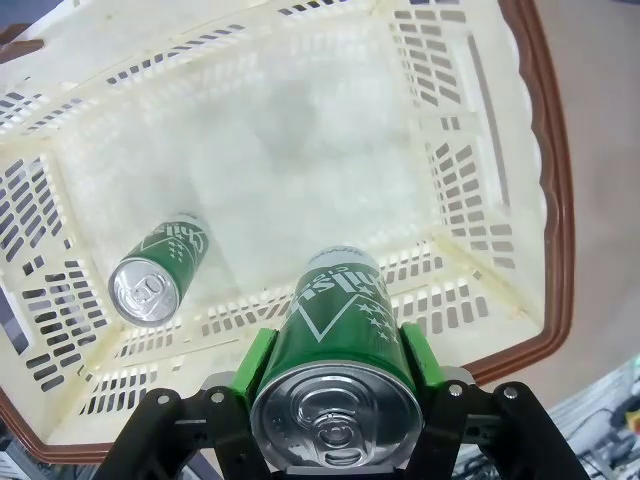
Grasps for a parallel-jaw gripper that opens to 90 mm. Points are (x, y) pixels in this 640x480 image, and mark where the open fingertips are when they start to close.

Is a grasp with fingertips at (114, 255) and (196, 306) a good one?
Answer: Yes

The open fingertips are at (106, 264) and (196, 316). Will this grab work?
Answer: Yes

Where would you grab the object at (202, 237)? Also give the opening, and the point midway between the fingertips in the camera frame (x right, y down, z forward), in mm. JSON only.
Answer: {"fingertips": [[120, 243], [193, 309]], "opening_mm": 73, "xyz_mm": [-118, 22, 248]}

